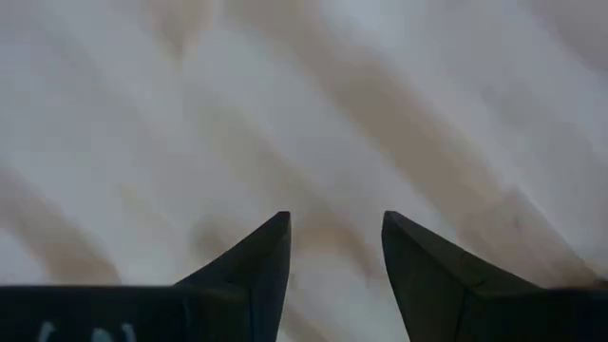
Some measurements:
Estimate the camera's range to the point at (x=433, y=157). (Unit: cm) No need to be exact.
18 centimetres

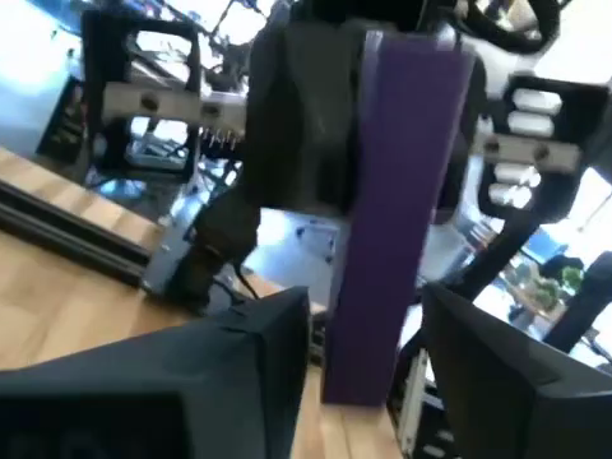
Estimate the camera's range to the point at (x=35, y=31). (Unit: cm) No need to be exact.
353 centimetres

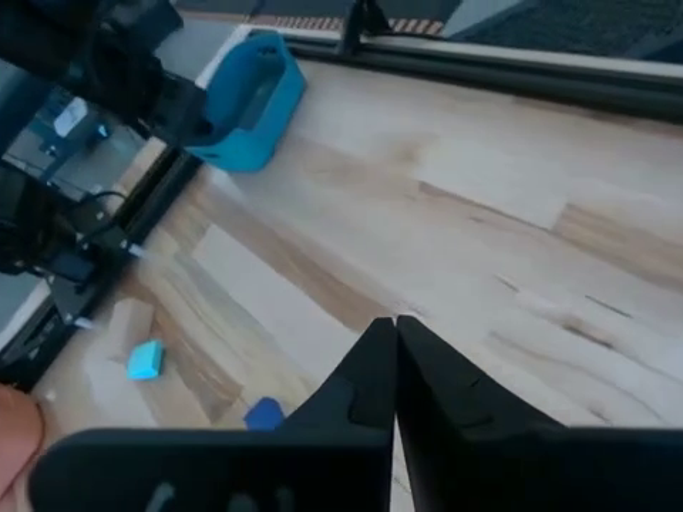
Estimate the camera's range to the point at (x=323, y=329). (Unit: cm) No need to be exact.
37 centimetres

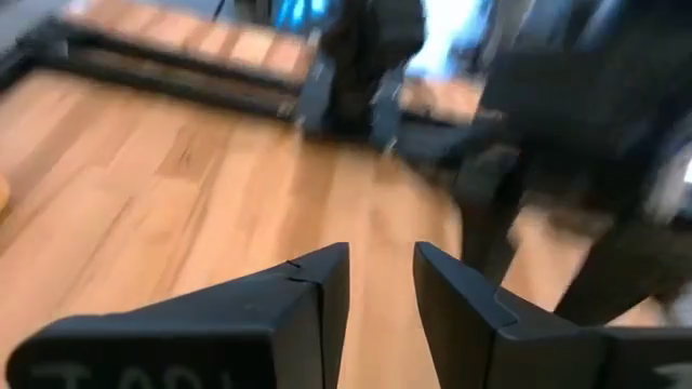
Estimate the camera's range to the point at (x=341, y=65). (Unit: cm) No need to be exact.
36 centimetres

